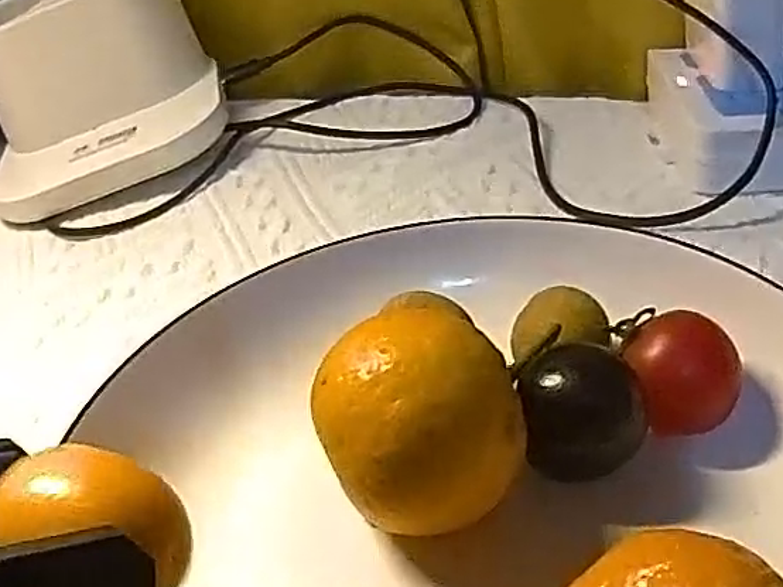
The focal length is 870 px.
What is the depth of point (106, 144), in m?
0.323
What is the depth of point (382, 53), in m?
0.357
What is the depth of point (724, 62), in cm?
25.9
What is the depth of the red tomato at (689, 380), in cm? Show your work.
Real span: about 2.7 cm
Edges: (662, 313), (710, 430)
Span in the image = sqrt((710 - 662)^2 + (430 - 313)^2) = 126 px
Distance from the camera = focal length * real span / span in the image = 870 * 2.7 / 126 = 18.6 cm
